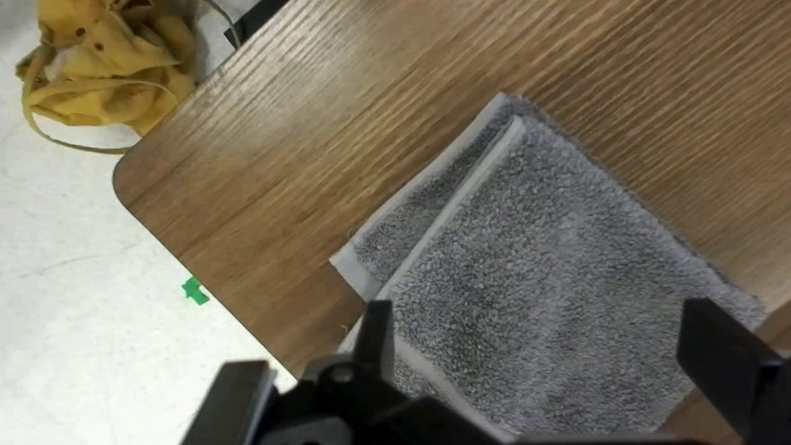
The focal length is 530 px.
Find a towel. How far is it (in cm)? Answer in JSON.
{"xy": [551, 252], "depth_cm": 24.0}
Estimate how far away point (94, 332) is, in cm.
95.3
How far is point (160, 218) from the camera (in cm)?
26.8
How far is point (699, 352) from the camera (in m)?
0.150
